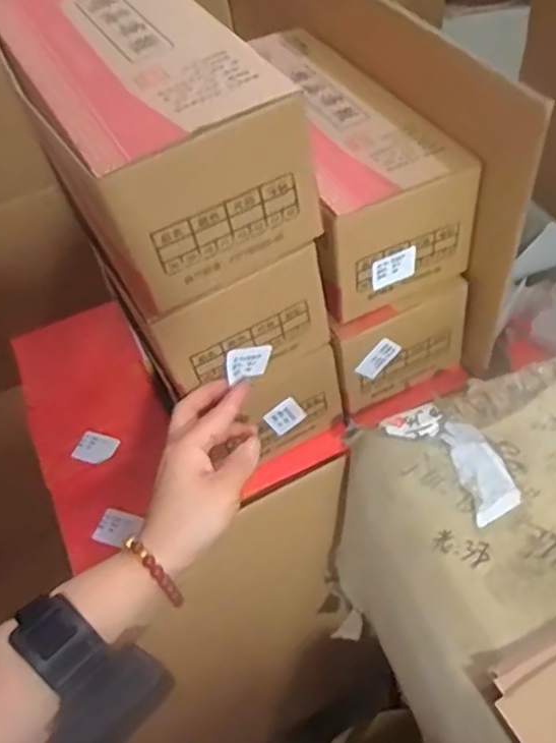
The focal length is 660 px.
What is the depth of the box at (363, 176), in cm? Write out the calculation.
Edges: (293, 29), (376, 310)
Real size ≈ 26.7 cm
Size in pixels = √((376 − 293)² + (310 − 29)²) = 293 px
Depth = focal length × real size / size in pixels = 660 × 26.7 / 293 = 60.1 cm
